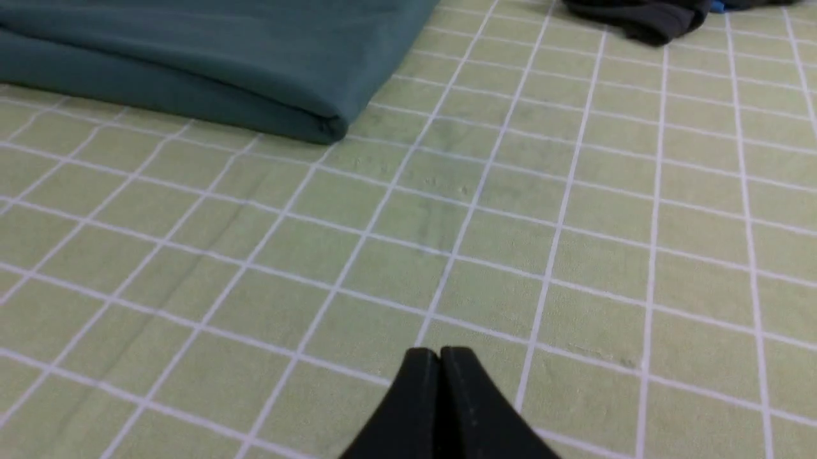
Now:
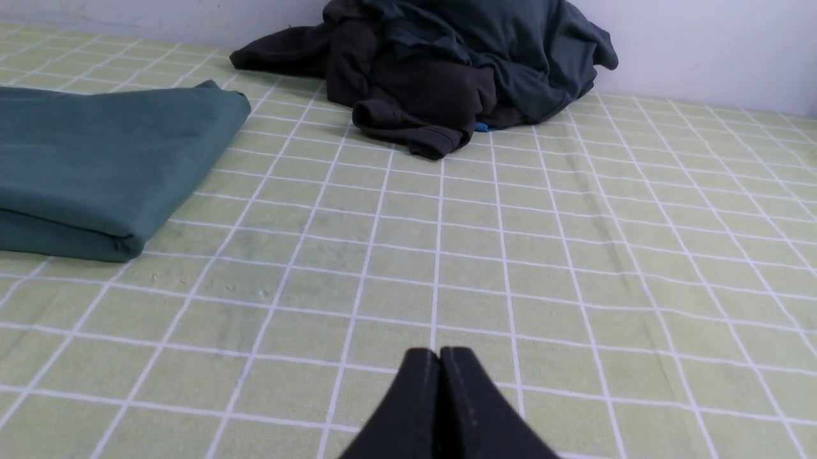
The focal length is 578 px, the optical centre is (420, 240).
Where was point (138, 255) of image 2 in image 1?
[341, 138]
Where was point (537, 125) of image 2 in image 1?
[790, 6]
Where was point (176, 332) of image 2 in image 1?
[379, 222]
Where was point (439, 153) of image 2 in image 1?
[664, 37]
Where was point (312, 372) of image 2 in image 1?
[515, 282]
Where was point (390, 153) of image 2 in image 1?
[602, 36]
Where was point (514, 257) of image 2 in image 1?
[756, 173]
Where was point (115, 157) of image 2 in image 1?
[320, 32]
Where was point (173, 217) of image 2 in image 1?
[373, 100]
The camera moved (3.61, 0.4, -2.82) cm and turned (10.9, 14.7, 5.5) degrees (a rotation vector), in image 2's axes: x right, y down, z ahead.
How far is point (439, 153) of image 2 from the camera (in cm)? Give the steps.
Same point in image 1: (664, 37)
Lens distortion: small
Without the rotation = (664, 37) rotated by (-10.9, -14.7, -5.5) degrees = (483, 150)
Shift in x = 483 - 439 = 44 px
Pixels from centre = 483 - 420 = 63 px
Depth = (focal length * move right - pixels from centre * move ahead) / shift = (578 * 3.61 - 63 * (-2.82)) / 44 = (2086.58 - (-177.66)) / 44 = 2264.24 / 44 = 51.5 cm
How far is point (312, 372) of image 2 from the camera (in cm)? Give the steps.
Same point in image 1: (515, 282)
Lens distortion: small
Without the rotation = (515, 282) rotated by (-10.9, -14.7, -5.5) degrees = (375, 392)
Shift in x = 375 - 312 = 63 px
Pixels from centre = 375 - 420 = -45 px
Depth = (focal length * move right - pixels from centre * move ahead) / shift = (578 * 3.61 - (-45) * (-2.82)) / 63 = (2086.58 - 126.9) / 63 = 1959.68 / 63 = 31.1 cm
